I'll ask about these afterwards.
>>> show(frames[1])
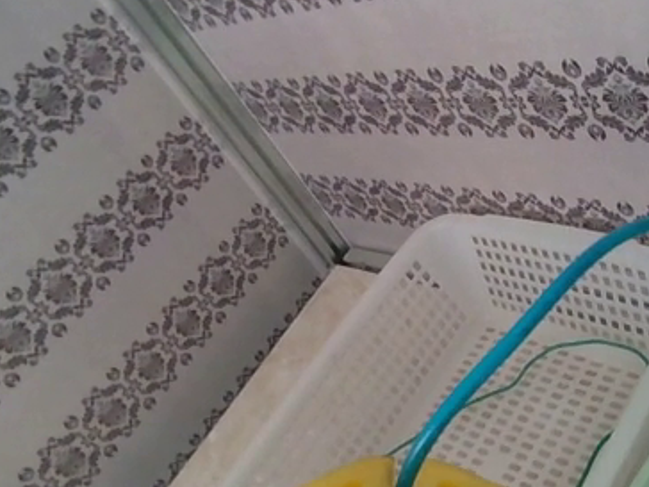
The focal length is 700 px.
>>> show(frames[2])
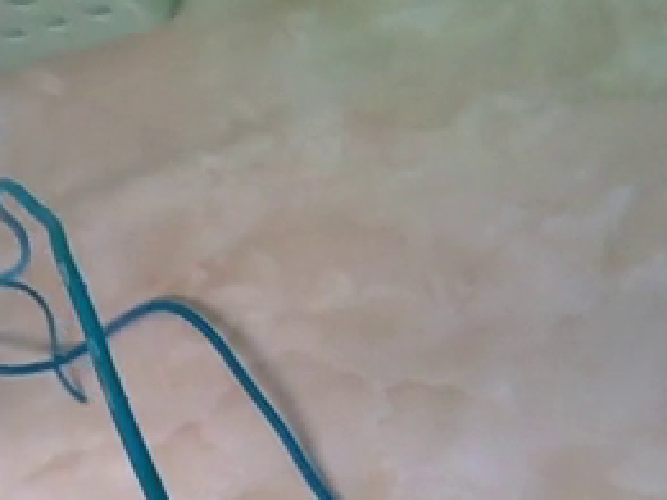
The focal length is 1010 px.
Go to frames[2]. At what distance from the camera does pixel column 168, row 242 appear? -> around 281 mm
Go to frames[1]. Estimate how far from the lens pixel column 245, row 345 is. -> around 850 mm
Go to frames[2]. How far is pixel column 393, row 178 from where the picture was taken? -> around 263 mm
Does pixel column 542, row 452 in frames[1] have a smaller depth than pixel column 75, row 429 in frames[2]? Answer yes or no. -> no
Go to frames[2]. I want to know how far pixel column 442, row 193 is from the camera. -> around 258 mm
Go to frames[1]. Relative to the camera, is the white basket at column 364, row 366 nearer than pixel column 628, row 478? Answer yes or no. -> no
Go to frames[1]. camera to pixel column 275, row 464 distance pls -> around 553 mm
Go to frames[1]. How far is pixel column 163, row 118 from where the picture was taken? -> around 744 mm
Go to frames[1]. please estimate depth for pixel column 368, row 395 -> around 594 mm
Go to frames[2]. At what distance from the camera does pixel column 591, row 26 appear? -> around 255 mm
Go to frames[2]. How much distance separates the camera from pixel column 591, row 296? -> around 240 mm
